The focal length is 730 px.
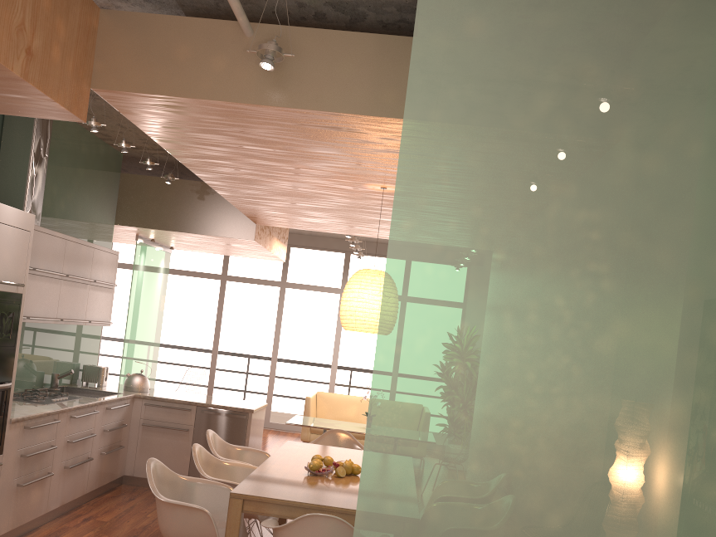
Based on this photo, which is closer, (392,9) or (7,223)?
(392,9)

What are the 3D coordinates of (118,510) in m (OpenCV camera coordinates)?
(-2.05, 2.07, 6.08)

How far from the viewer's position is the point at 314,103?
143 inches

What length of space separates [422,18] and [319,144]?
175 cm

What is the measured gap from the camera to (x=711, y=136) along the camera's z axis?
8.07 ft

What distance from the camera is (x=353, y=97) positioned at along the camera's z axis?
3.62m

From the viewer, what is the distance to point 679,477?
2.36 m

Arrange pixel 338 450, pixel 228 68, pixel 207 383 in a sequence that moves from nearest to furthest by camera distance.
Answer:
1. pixel 228 68
2. pixel 338 450
3. pixel 207 383

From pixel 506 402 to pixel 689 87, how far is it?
47.1 inches

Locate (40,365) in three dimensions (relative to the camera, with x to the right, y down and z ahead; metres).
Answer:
(-2.91, 0.89, 6.61)

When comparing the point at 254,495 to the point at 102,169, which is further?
the point at 102,169

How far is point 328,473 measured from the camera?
4.56 meters

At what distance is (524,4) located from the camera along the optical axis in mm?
2540

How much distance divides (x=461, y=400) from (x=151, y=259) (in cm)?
760

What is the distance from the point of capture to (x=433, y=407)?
7.95 feet

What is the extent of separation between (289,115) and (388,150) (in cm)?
69

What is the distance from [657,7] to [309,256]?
10.0m

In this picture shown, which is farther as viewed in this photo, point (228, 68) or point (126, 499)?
point (126, 499)

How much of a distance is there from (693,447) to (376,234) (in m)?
5.39

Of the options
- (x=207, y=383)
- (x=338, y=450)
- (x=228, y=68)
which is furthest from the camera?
(x=207, y=383)

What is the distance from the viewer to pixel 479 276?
8.06ft

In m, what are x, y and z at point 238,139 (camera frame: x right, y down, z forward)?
(-0.70, -0.75, 4.36)

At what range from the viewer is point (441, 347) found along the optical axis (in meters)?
2.44
